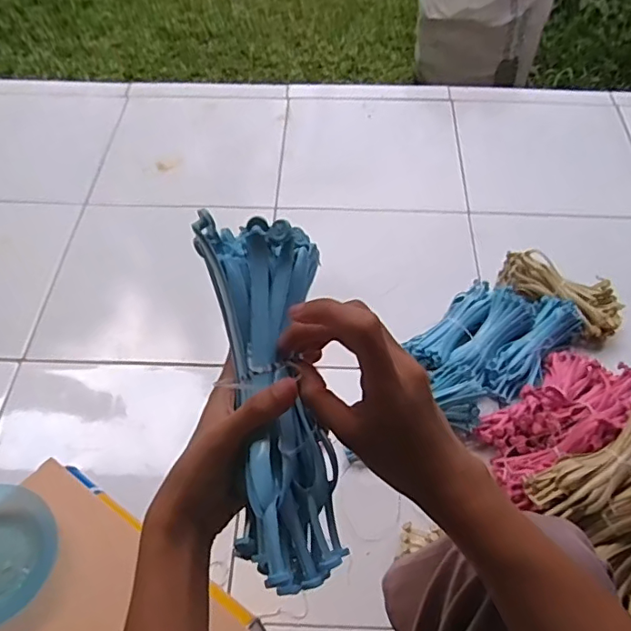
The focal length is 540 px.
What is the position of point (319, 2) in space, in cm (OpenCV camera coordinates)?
(1.6, -110.9, 213.6)

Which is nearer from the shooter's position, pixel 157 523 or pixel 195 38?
pixel 157 523

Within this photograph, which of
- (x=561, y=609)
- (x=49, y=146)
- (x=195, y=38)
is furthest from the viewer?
(x=195, y=38)

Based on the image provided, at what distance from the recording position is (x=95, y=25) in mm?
1990

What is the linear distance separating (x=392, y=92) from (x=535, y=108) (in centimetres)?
33.7

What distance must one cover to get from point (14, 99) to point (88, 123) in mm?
180

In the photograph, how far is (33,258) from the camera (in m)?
1.13

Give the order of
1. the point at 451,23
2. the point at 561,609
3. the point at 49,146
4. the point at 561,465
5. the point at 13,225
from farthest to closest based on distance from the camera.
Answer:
the point at 451,23 → the point at 49,146 → the point at 13,225 → the point at 561,465 → the point at 561,609

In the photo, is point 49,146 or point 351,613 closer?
point 351,613

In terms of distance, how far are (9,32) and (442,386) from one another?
1.96 m

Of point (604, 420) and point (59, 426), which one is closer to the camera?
point (604, 420)

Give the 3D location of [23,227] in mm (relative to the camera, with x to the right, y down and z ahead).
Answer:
(-585, -167, 1121)

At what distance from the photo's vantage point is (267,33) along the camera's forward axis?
6.566ft

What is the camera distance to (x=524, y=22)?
1.47 metres

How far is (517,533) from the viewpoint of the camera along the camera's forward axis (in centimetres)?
29.3

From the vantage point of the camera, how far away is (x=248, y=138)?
1260 mm

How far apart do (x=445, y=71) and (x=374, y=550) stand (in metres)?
1.35

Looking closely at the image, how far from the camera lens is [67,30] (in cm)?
197.0

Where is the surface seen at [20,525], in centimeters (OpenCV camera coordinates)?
(-27.7, 19.8, 48.6)

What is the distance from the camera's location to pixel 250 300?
320 mm

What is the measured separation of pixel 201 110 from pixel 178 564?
3.786 feet

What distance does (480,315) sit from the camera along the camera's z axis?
0.89 meters

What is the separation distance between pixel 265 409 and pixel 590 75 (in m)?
1.92
